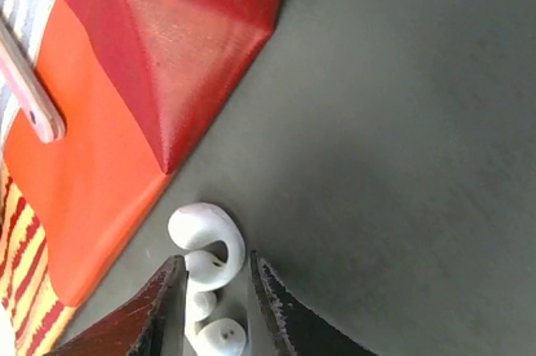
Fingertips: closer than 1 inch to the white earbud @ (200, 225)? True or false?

true

